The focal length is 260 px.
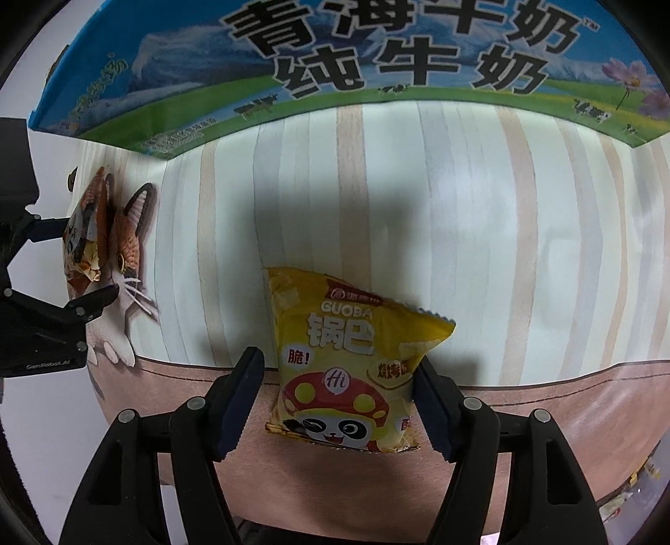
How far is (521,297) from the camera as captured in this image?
0.117 meters

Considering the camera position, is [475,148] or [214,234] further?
[214,234]

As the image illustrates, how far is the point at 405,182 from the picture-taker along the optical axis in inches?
4.81

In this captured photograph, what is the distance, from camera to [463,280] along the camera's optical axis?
4.87 inches

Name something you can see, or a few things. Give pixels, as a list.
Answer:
- yellow Guoba snack bag (352, 369)

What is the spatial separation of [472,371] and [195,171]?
0.222 m

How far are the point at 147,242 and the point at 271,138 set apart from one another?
131 mm

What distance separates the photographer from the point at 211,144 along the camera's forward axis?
0.465 feet

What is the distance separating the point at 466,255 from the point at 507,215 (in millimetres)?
33

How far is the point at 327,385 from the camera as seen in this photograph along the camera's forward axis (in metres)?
0.127

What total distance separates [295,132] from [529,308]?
0.168 m

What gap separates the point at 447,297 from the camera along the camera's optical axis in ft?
0.418

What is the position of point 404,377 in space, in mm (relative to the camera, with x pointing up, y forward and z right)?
(-47, 120, 35)

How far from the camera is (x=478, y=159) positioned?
4.34 inches

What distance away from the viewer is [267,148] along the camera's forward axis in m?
0.134

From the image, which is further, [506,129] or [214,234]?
[214,234]

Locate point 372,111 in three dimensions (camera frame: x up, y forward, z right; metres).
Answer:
(0.094, 0.119, 0.021)
